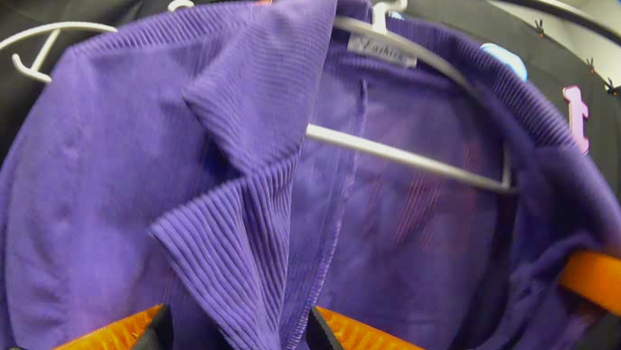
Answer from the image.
Depth of the spot at pixel <136, 85> from the viewer? Answer: 0.130 m.
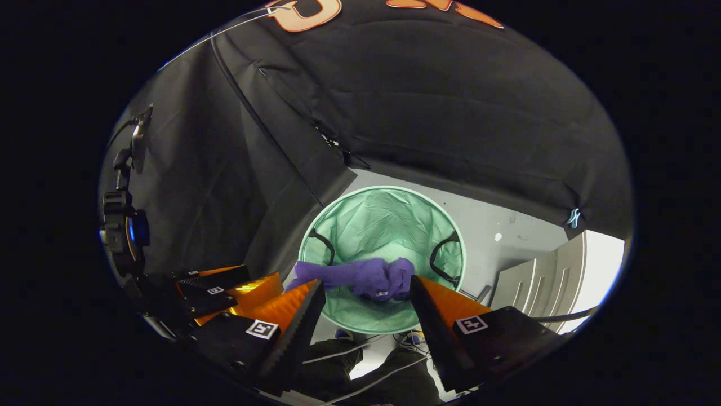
Depth of the spot at pixel <338, 117> from the viewer? Answer: 0.762 m.
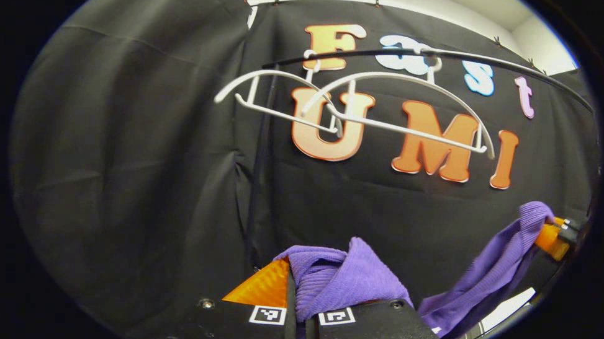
Depth of the spot at pixel <160, 133> from the viewer? Answer: 0.449 m.
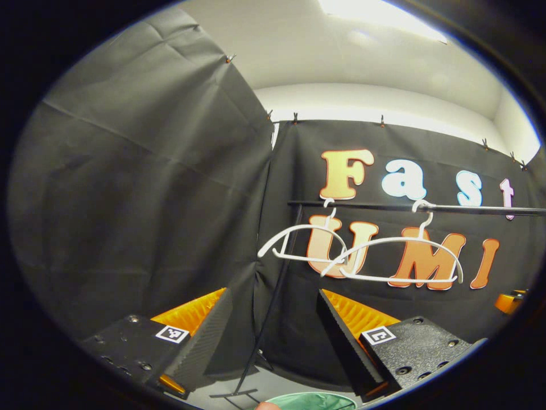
Depth of the spot at pixel <306, 154> from the viewer? Answer: 0.947 m.
